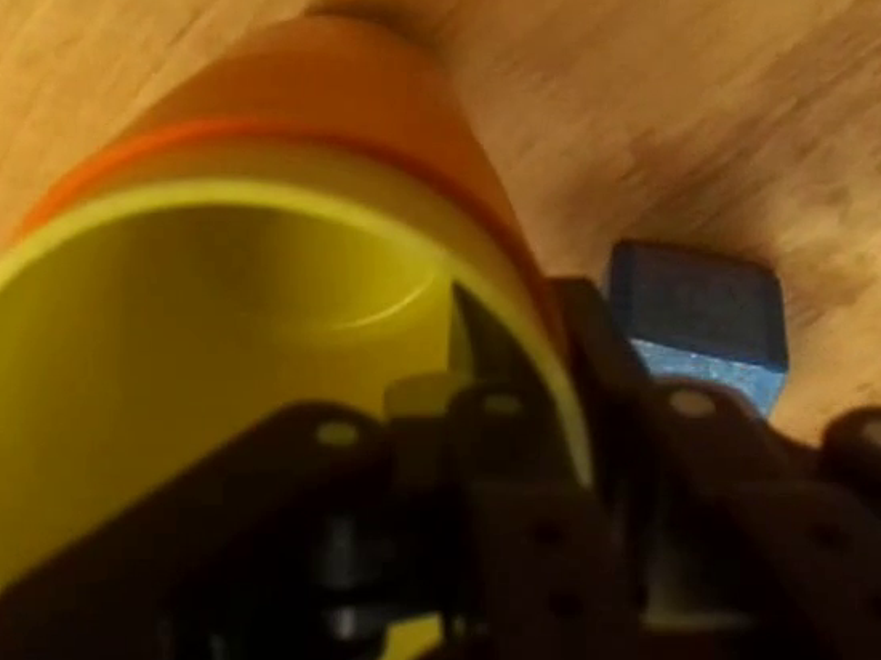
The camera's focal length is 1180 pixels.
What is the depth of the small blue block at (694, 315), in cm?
22.0
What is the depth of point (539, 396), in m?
0.13
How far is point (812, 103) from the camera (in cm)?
21.6
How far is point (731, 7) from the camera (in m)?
0.21
